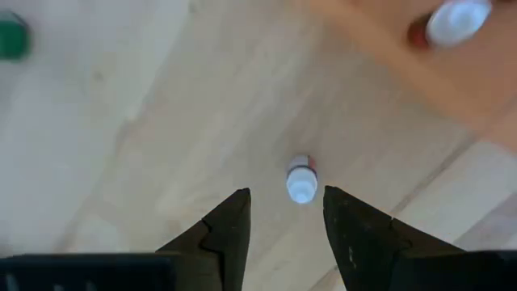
Operator: To widen the gap between the green-capped bottle at column 14, row 40 and the white cap at column 458, row 18, which way in the picture should the green-capped bottle at column 14, row 40 be slid, left or right?
Robot: Left.
Operator: Dragging the mouse pointer from the green-capped bottle at column 14, row 40 to the white cap at column 458, row 18 in this image, which way would it move, right or left?
Robot: Right.
